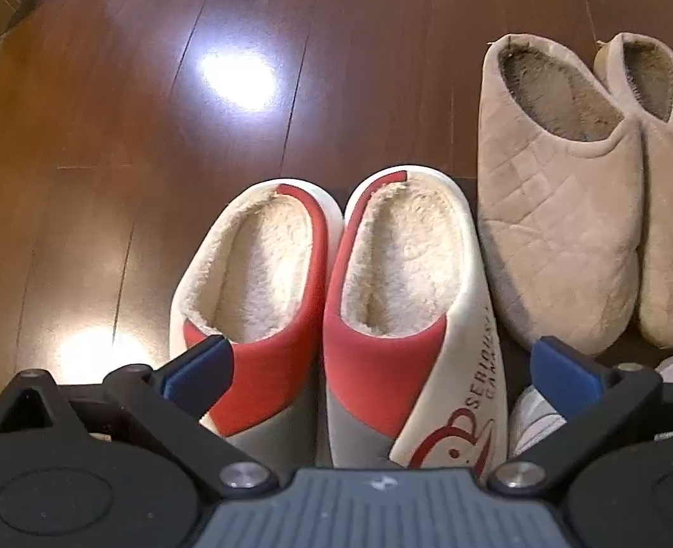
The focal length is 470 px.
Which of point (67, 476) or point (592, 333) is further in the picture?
point (592, 333)

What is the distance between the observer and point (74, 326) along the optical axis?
16.51 inches

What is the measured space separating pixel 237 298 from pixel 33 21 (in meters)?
0.633

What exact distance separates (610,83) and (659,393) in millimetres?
340

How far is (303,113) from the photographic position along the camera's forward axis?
1.353ft

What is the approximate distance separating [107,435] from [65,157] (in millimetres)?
500

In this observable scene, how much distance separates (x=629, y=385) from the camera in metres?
0.075

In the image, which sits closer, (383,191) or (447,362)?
(447,362)

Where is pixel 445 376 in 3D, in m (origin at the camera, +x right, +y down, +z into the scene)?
(0.059, 0.058, 0.254)

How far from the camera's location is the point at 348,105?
405mm

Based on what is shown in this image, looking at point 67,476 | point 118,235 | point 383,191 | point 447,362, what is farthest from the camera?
point 118,235

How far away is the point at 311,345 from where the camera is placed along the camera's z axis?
0.285 metres

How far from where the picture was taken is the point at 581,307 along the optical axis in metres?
0.276

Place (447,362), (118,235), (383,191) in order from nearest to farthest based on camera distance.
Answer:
(447,362) < (383,191) < (118,235)

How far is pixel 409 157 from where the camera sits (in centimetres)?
38.2

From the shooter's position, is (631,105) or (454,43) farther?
(454,43)

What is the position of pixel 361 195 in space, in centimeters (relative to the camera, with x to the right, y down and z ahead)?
(1.8, -5.5, 33.2)

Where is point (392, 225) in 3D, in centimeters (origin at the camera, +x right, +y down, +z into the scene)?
(3.9, -3.4, 33.1)

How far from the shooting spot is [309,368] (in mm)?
283

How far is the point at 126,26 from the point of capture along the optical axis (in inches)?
19.73

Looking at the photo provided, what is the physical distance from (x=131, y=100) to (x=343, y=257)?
33.2 cm

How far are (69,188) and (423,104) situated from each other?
384 mm

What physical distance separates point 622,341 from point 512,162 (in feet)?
0.528
